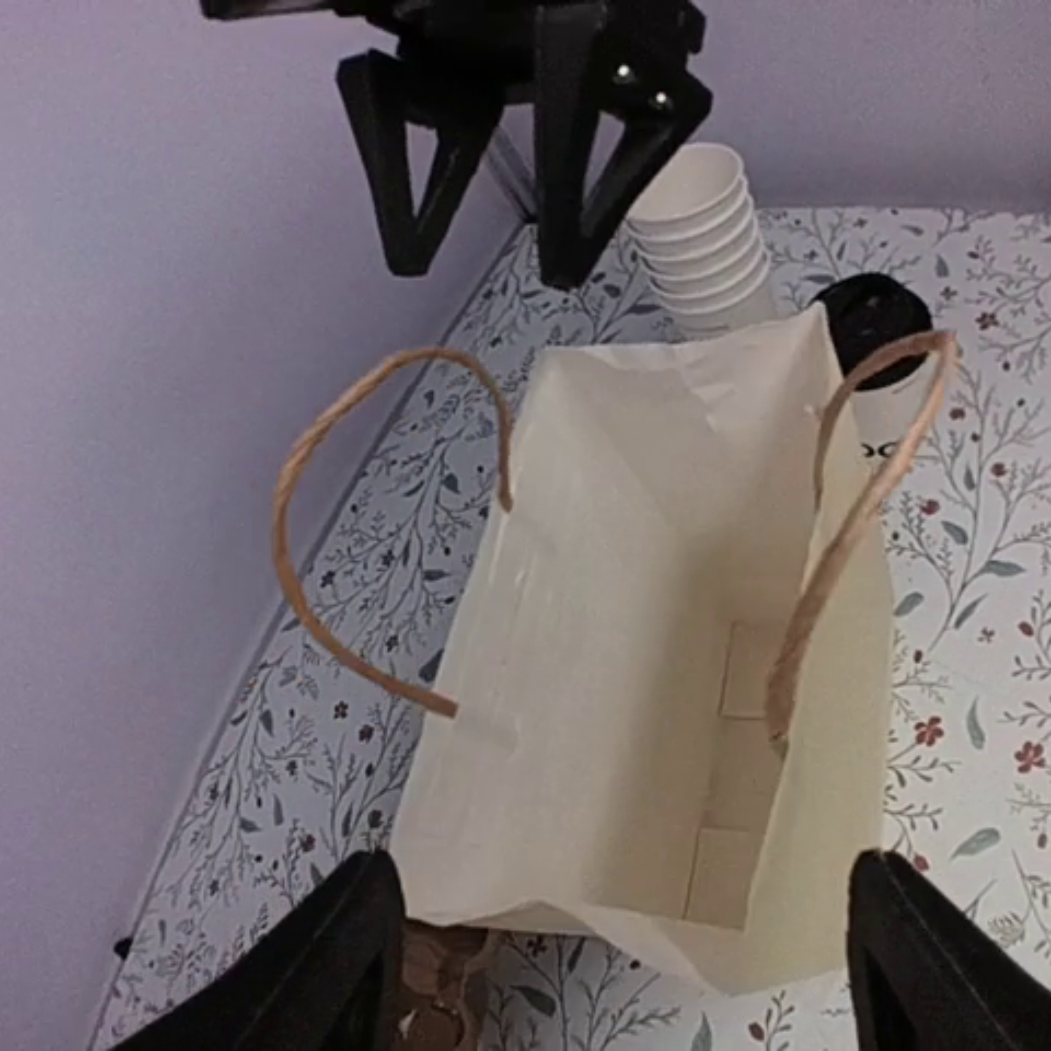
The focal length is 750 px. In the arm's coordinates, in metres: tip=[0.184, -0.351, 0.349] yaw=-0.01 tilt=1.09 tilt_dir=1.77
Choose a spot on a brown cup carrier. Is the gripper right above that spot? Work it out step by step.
Brown cup carrier: pixel (445, 962)
Spot straight below the gripper: (848, 938)
Offset right in the picture ≈ -0.239 m
Offset up in the picture ≈ -0.011 m
Picture right, in the arm's axes = (cos(yaw), sin(yaw)) = (cos(-0.01), sin(-0.01)) = (1.000, -0.010)
Picture up, in the arm's axes = (-sin(yaw), cos(yaw)) = (0.010, 1.000)
Move = offset right × picture right + offset up × picture up = -0.239 × (1.000, -0.010) + (-0.011) × (0.010, 1.000) = (-0.239, -0.009) m
Target = tip + move = (0.184, -0.351) + (-0.239, -0.009) = (-0.055, -0.360) m
Length of the move = √((-0.239)² + (-0.009)²) = 0.239 m
Lined up (within 0.02 m)? 0.239 ≥ 0.02, so no
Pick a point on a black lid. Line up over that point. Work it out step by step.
Black lid: pixel (874, 312)
Spot straight below the gripper: (848, 938)
Offset right in the picture ≈ 0.079 m
Offset up in the picture ≈ 0.334 m
Picture right, in the arm's axes = (cos(yaw), sin(yaw)) = (cos(-0.01), sin(-0.01)) = (1.000, -0.010)
Picture up, in the arm's axes = (-sin(yaw), cos(yaw)) = (0.010, 1.000)
Move = offset right × picture right + offset up × picture up = 0.079 × (1.000, -0.010) + 0.334 × (0.010, 1.000) = (0.082, 0.333) m
Target = tip + move = (0.184, -0.351) + (0.082, 0.333) = (0.266, -0.018) m
Length of the move = √(0.082² + 0.333²) = 0.343 m
Lined up before moving (within 0.02 m)? 0.343 ≥ 0.02, so no
